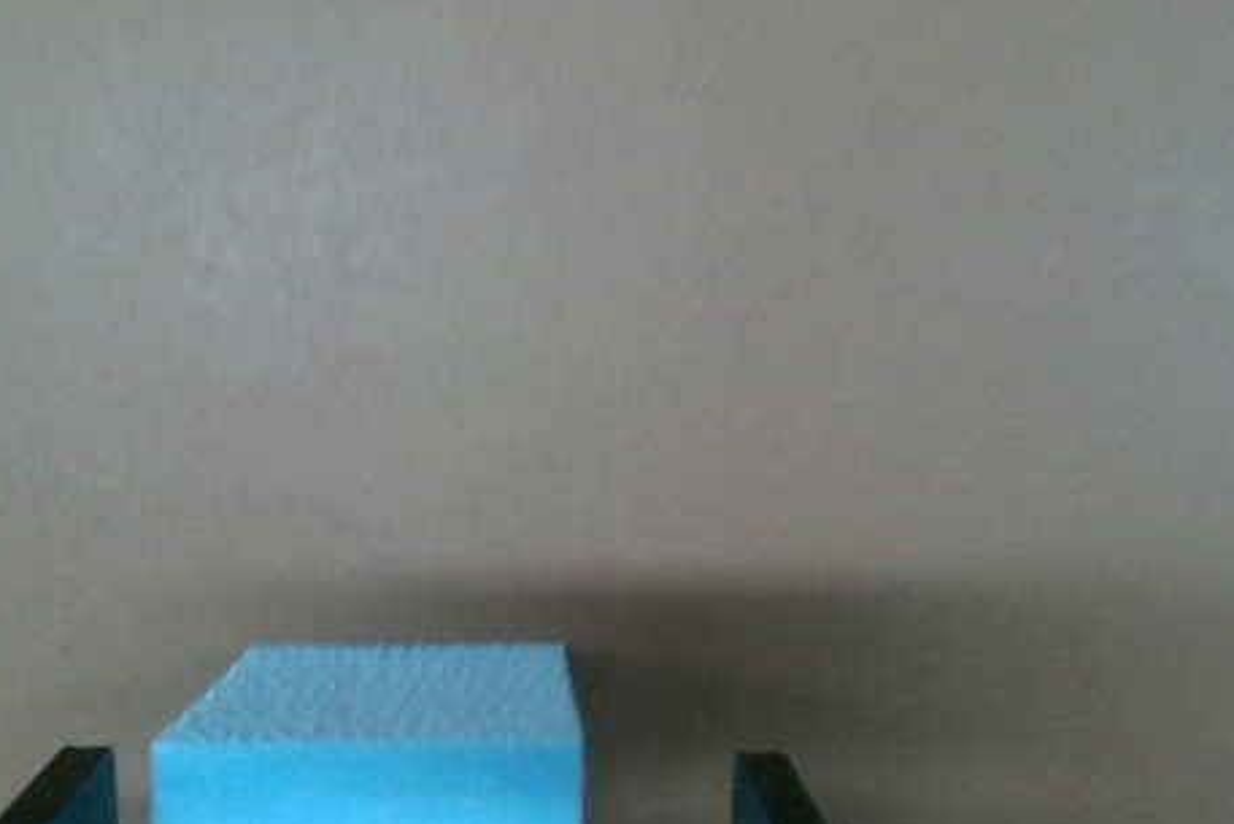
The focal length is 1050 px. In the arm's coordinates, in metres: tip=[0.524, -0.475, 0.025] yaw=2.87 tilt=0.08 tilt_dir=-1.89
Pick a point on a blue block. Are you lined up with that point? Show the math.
Blue block: at (371, 822)
Where the gripper would land: (428, 772)
Gap right in the image ≈ -0.005 m
Gap up in the image ≈ 0.007 m (as if seen from straight overhead; perspective puts the point's pixel below the landing spot)
Image right, in the arm's axes = (cos(yaw), sin(yaw)) = (cos(2.87), sin(2.87)) = (-0.963, 0.268)
Image up, in the arm's axes = (-sin(yaw), cos(yaw)) = (-0.268, -0.963)
Move = gap right × image right + gap up × image up = -0.005 × (-0.963, 0.268) + 0.007 × (-0.268, -0.963) = (0.003, -0.008) m
Goal = tip + move = (0.524, -0.475) + (0.003, -0.008) = (0.527, -0.483) m
Length of the move = √(0.003² + (-0.008)²) = 0.009 m
Lined up (within 0.02 m)? 0.009 < 0.02, so yes
